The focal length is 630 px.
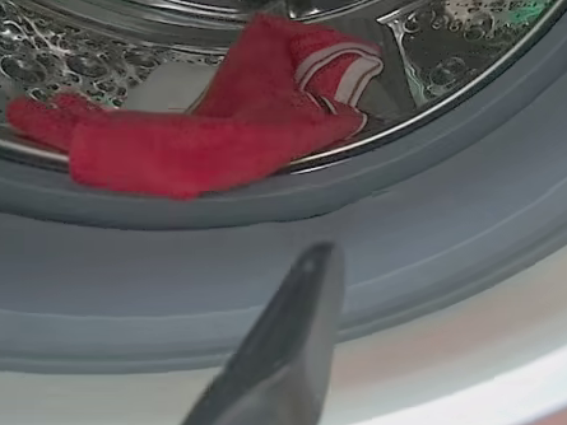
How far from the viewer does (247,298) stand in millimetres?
194

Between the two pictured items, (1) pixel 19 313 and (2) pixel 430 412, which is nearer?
(1) pixel 19 313

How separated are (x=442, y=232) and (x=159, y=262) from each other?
0.084 meters

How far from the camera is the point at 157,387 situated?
0.215 meters

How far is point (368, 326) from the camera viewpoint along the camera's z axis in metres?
0.194

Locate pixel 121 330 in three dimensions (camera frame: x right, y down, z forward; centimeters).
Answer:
(-4.3, 3.2, 19.3)

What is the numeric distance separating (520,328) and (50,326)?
142mm

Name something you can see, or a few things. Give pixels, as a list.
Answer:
- drum ring (531,121)

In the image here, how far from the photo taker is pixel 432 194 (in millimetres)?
189

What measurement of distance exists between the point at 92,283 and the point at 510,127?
12.8 cm

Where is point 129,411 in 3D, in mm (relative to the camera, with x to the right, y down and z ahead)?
(-46, 62, 223)

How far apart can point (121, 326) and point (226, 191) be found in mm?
51

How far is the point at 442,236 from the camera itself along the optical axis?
0.179m

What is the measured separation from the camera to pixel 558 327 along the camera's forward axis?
0.696ft

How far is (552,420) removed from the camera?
0.233 meters

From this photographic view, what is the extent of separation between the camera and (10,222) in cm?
20.5
